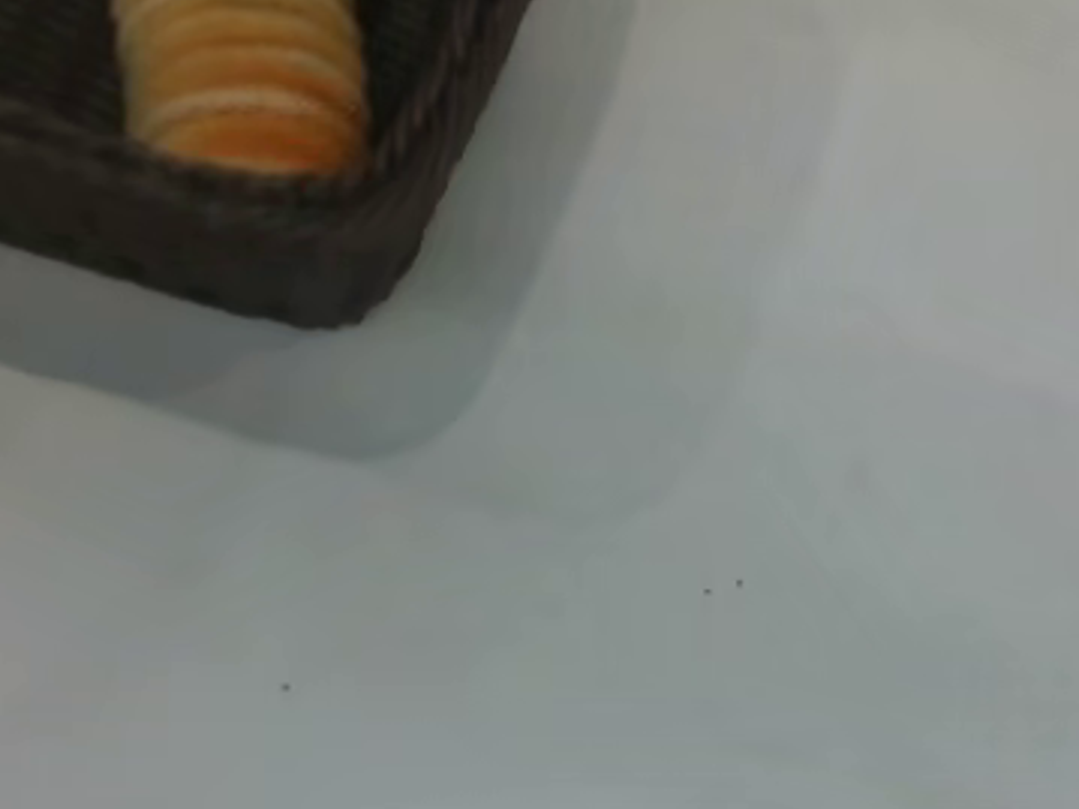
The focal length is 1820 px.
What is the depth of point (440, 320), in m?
0.51
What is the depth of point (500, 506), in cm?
48.3
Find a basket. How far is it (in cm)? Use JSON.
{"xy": [43, 224], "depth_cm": 47.7}
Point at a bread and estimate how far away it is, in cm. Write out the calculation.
Pixel: (232, 28)
Edge pixels: (118, 36), (359, 36)
Size in pixels = 359 - 118 = 241 px
Physical size: about 6.3 cm
Depth = focal length * physical size / size in pixels = 1820 * 6.3 / 241 = 47.6 cm
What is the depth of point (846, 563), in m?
0.48
